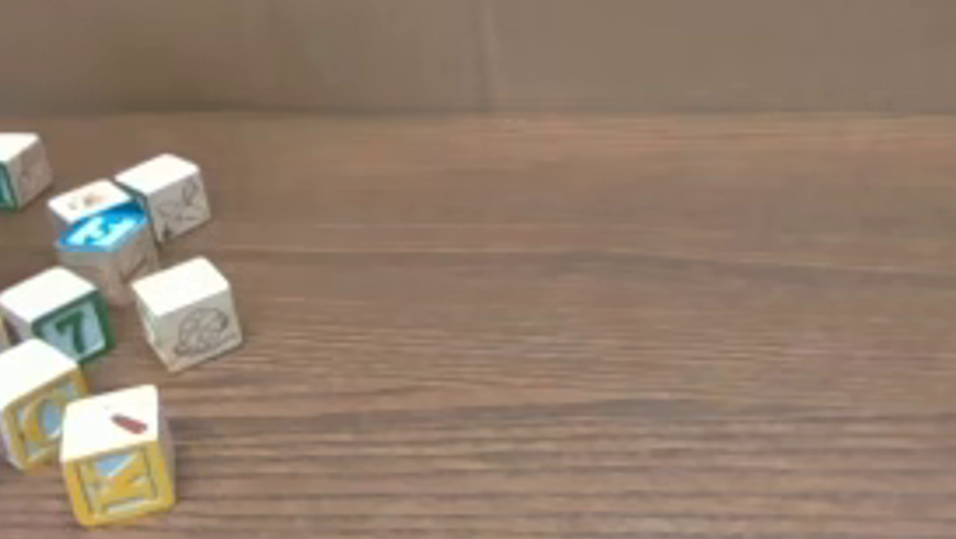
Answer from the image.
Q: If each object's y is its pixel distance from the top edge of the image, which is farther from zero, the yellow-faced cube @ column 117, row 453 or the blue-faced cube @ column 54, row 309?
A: The yellow-faced cube.
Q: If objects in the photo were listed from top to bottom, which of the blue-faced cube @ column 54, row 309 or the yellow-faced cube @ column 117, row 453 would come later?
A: The yellow-faced cube.
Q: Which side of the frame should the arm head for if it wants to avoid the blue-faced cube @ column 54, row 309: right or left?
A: Right.
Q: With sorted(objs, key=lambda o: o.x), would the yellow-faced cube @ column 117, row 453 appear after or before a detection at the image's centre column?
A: Before.
